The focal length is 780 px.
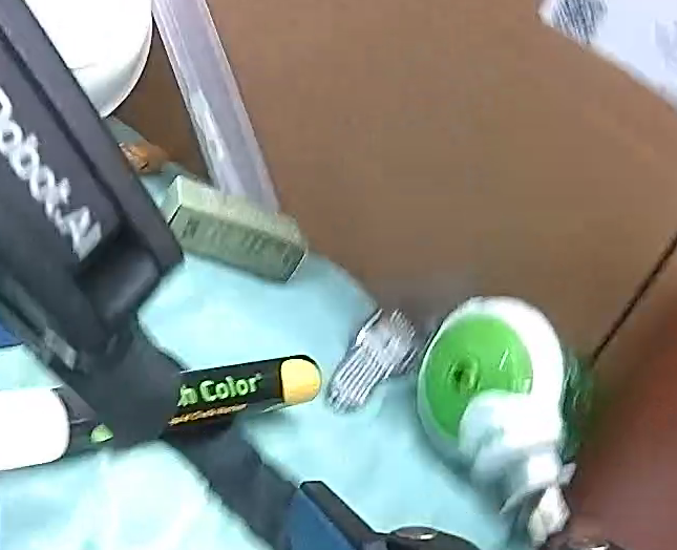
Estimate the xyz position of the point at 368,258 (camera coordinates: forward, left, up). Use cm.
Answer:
(40.5, -1.6, 0.8)

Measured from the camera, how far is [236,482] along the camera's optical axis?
0.226 metres

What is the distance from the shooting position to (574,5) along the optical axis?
0.339 m

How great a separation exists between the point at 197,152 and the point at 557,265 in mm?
198

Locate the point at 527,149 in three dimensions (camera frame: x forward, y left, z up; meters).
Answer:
(0.365, -0.092, 0.059)

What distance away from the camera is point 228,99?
0.398m

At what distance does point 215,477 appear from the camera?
0.224 m

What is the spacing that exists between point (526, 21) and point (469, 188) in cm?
8.6

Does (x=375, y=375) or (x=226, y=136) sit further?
(x=226, y=136)

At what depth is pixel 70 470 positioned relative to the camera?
195 mm

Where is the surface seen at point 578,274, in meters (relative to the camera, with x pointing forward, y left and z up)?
(0.371, -0.119, 0.001)

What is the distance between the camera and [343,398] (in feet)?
0.971

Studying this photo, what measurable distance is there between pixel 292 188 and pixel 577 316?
161 mm

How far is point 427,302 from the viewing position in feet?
1.310

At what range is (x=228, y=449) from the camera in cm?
23.5

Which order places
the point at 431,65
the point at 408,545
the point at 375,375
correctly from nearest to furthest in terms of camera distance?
1. the point at 408,545
2. the point at 375,375
3. the point at 431,65

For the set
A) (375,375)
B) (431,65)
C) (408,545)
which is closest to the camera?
(408,545)

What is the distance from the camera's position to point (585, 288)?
1.219 ft

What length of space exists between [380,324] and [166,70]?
0.192 metres

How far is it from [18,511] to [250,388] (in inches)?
3.39

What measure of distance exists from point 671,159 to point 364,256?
0.540 ft

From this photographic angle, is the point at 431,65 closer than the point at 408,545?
No
